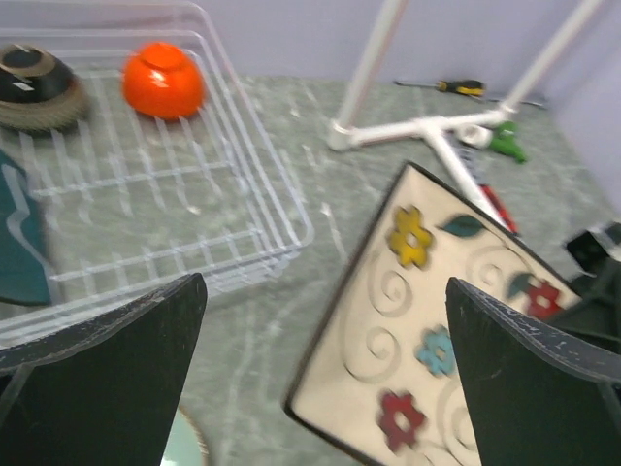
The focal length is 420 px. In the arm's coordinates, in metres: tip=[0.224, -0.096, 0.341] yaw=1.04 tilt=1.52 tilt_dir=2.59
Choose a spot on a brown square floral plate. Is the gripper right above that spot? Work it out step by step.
Brown square floral plate: pixel (375, 398)
Going straight down, the gripper lands at: (237, 443)
Gap right in the picture ≈ 0.069 m
Gap up in the picture ≈ 0.000 m
Picture right, in the arm's axes = (cos(yaw), sin(yaw)) = (cos(1.04), sin(1.04)) = (0.506, 0.862)
Picture up, in the arm's axes = (-sin(yaw), cos(yaw)) = (-0.862, 0.506)
Move = gap right × picture right + gap up × picture up = 0.069 × (0.506, 0.862) + 0.000 × (-0.862, 0.506) = (0.035, 0.059) m
Goal = tip + move = (0.224, -0.096) + (0.035, 0.059) = (0.259, -0.037) m
Length of the move = √(0.035² + 0.059²) = 0.069 m
Lined up (within 0.02 m)? 0.069 ≥ 0.02, so no
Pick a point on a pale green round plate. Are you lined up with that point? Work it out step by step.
Pale green round plate: pixel (183, 437)
Going straight down, the gripper lands at: (237, 443)
Gap right in the picture ≈ -0.050 m
Gap up in the picture ≈ -0.002 m
Picture right, in the arm's axes = (cos(yaw), sin(yaw)) = (cos(1.04), sin(1.04)) = (0.506, 0.862)
Picture up, in the arm's axes = (-sin(yaw), cos(yaw)) = (-0.862, 0.506)
Move = gap right × picture right + gap up × picture up = -0.050 × (0.506, 0.862) + (-0.002) × (-0.862, 0.506) = (-0.024, -0.044) m
Goal = tip + move = (0.224, -0.096) + (-0.024, -0.044) = (0.200, -0.140) m
Length of the move = √((-0.024)² + (-0.044)²) = 0.050 m
Lined up (within 0.02 m)? 0.050 ≥ 0.02, so no
